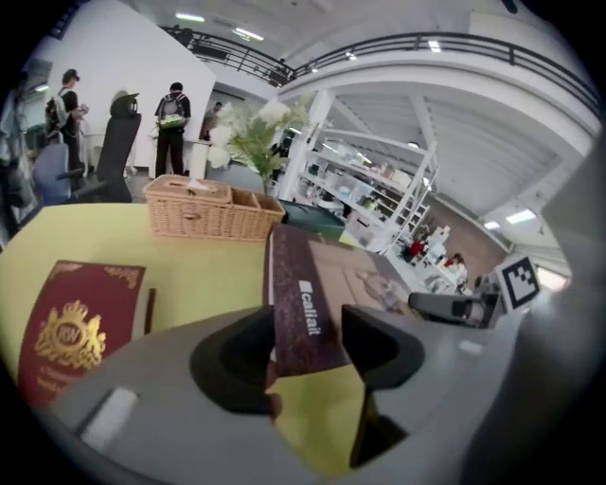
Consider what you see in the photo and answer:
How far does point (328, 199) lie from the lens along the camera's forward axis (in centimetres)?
212.2

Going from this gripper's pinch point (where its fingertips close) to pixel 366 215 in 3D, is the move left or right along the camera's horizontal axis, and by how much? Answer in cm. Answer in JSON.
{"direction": "right", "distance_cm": 68.6}

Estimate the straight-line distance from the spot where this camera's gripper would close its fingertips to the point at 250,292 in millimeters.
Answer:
162

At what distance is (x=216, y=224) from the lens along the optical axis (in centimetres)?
27.8

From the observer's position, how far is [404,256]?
157.15 inches

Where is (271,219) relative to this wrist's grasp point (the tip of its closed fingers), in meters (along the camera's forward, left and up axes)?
(0.224, 0.088, 0.092)

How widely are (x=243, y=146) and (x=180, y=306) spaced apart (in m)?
0.28

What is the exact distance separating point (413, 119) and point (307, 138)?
210.3cm

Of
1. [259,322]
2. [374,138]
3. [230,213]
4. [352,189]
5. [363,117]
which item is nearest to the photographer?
[259,322]

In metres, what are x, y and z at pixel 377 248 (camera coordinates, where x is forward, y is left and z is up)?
(1.648, -0.899, -0.167)

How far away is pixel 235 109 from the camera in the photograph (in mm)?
207

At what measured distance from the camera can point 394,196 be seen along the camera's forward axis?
223.42 inches

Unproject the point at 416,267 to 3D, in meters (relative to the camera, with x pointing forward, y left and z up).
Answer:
(3.910, -3.643, -1.063)

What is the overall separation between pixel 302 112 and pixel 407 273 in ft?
14.26

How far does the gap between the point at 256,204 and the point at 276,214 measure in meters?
0.06

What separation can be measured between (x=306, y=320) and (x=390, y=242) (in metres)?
2.09

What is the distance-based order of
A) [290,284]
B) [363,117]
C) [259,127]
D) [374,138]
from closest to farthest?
1. [290,284]
2. [259,127]
3. [374,138]
4. [363,117]

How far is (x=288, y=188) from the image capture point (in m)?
2.73

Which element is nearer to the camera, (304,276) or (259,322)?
(259,322)

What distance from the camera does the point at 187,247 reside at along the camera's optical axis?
9.41 inches

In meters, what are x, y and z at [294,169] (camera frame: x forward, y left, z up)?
(2.542, 0.183, 1.248)

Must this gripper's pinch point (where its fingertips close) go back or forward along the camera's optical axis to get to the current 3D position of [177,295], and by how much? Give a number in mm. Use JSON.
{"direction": "forward", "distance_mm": 52}

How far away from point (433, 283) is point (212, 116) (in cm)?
781.7

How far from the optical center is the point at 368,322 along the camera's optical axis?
6.8cm

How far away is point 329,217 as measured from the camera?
545 mm

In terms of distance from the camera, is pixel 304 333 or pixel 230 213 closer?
pixel 304 333

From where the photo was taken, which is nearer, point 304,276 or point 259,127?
point 304,276
